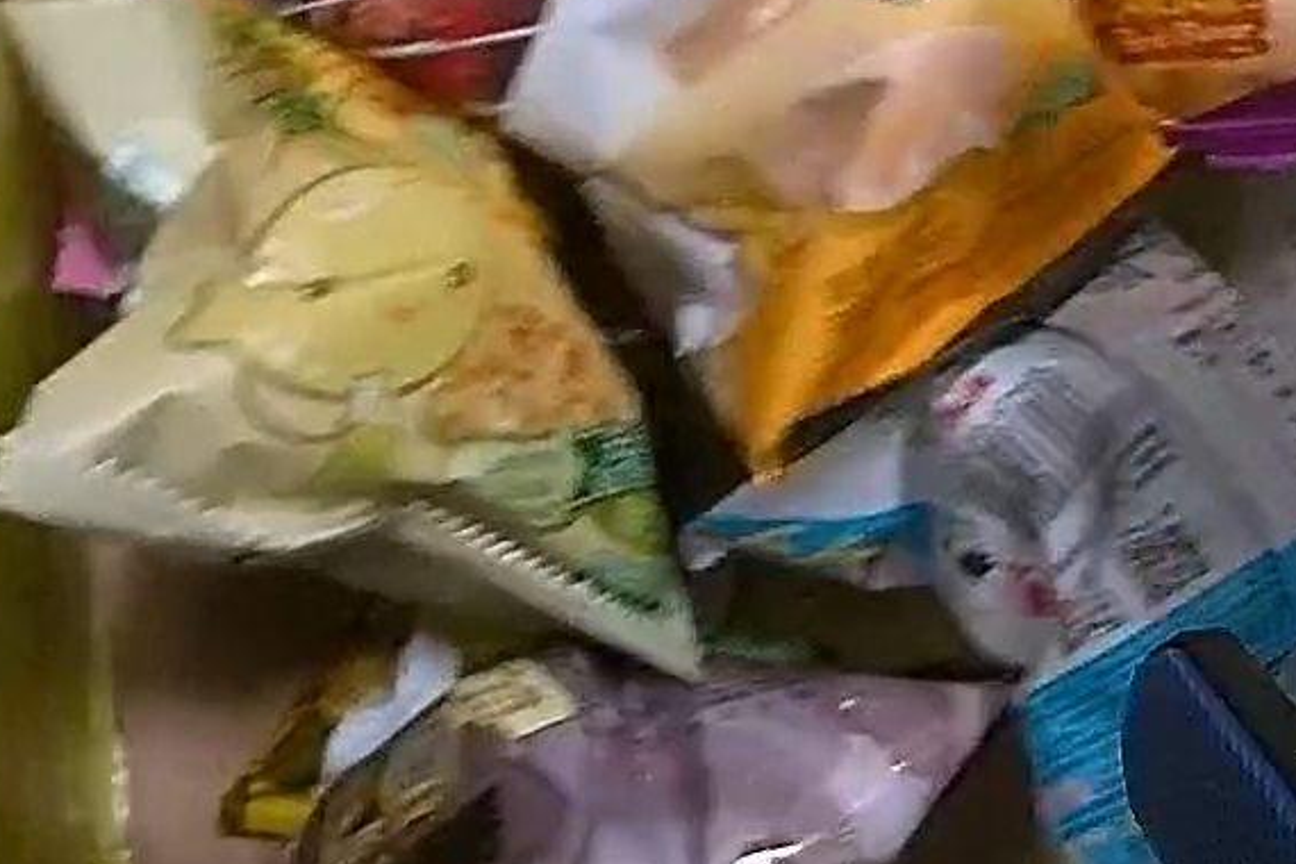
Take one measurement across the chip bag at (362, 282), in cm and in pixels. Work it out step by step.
Real size ≈ 6.6 cm
Opposite edges: (297, 560), (407, 93)
Size in the image = √((407 − 297)² + (560 − 93)²) = 480 px
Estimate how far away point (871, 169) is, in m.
0.19
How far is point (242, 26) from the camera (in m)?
0.21
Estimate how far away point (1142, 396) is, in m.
0.21
